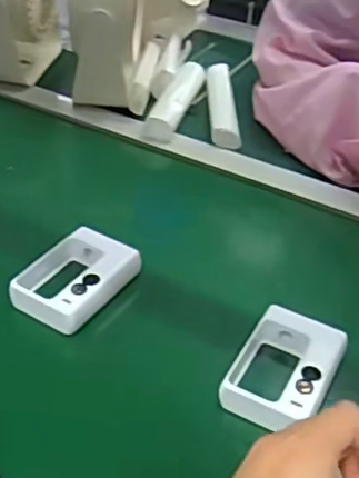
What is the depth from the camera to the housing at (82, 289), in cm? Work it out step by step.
Edge pixels: (31, 318), (115, 240)
Actual size parallel to the image plane ≈ 9.6 cm
Apparent size = √((115 - 31)² + (318 - 240)²) = 115 px
Focal length ≈ 660 px
Distance from the camera = focal length · actual size / apparent size = 660 · 9.6 / 115 = 55.1 cm
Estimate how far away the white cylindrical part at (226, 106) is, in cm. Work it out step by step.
Edge pixels: (213, 64), (228, 149)
Actual size parallel to the image plane ≈ 10.3 cm
Apparent size = √((228 - 213)² + (149 - 64)²) = 86 px
Distance from the camera = focal length · actual size / apparent size = 660 · 10.3 / 86 = 79.0 cm
